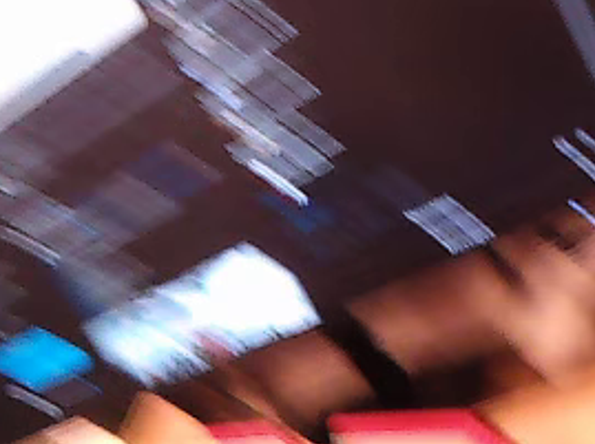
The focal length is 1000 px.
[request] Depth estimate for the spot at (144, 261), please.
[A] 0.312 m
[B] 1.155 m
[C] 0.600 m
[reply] [C] 0.600 m
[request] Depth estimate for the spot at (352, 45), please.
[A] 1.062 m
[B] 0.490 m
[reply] [B] 0.490 m
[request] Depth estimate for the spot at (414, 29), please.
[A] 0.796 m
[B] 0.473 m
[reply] [B] 0.473 m
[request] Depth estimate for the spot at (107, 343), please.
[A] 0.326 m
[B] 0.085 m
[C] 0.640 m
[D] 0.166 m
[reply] [C] 0.640 m
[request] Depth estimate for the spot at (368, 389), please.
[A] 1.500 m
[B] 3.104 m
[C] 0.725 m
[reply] [C] 0.725 m
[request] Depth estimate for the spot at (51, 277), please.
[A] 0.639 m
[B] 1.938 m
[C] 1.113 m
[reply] [A] 0.639 m
